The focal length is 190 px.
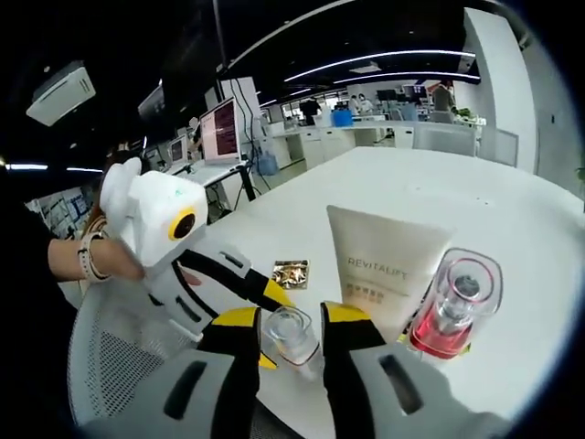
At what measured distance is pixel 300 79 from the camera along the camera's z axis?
4667 mm

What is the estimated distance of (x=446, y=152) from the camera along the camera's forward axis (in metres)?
0.774

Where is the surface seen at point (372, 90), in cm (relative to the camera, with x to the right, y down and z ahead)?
(234.0, -370.1, 427.9)

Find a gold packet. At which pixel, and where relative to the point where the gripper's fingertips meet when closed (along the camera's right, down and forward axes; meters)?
(291,273), offset (-0.011, 0.038, 0.194)

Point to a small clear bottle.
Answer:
(292, 340)

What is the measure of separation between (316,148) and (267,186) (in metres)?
1.021

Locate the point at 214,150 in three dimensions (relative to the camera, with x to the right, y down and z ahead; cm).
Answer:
(-32.0, -28.5, 72.4)

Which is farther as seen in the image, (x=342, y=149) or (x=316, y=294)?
(x=342, y=149)

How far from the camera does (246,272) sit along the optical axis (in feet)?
0.576

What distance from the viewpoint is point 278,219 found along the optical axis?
1.649 ft

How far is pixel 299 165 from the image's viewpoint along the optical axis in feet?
12.168

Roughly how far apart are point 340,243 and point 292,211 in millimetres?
427

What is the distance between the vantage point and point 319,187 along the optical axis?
63.6cm

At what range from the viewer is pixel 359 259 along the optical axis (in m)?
0.090

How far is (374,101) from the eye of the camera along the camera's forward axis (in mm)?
4414

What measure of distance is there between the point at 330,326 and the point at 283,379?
0.161m

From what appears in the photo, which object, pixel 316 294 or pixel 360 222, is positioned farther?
pixel 316 294

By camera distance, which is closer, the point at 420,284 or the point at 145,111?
the point at 420,284

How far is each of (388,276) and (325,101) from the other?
610.1cm
